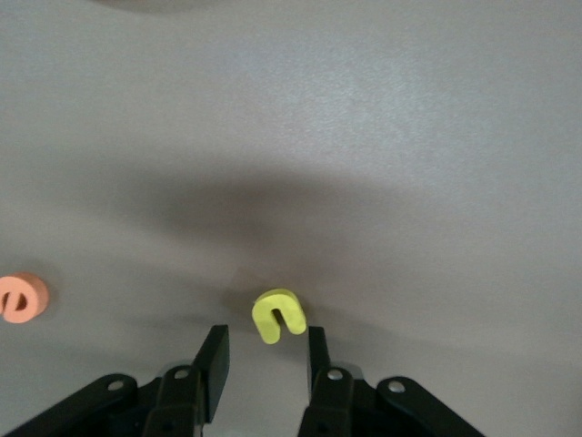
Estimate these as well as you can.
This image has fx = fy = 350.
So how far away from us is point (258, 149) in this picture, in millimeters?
Roughly 167 mm.
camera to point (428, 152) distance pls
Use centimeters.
16.5 cm from the camera.
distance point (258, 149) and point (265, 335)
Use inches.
It comes to 3.6 in.
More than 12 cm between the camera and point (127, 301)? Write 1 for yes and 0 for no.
1
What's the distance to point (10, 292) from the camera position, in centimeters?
That's 17.5 cm.
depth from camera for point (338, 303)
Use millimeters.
Estimated at 180 mm.
